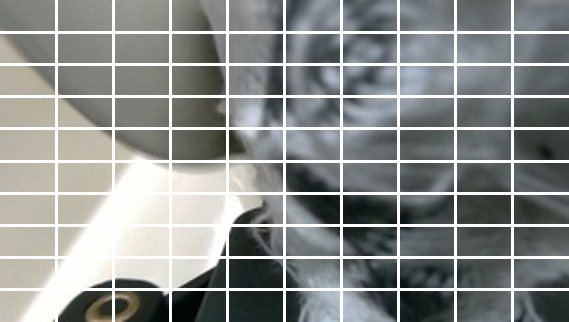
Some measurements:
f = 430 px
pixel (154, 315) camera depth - 6.8 cm
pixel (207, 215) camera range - 16.1 cm
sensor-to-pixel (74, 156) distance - 18.8 cm
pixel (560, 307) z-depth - 5.8 cm
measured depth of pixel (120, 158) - 18.3 cm
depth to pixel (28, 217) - 17.5 cm
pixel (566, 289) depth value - 6.1 cm
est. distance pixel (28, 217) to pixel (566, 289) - 18.0 cm
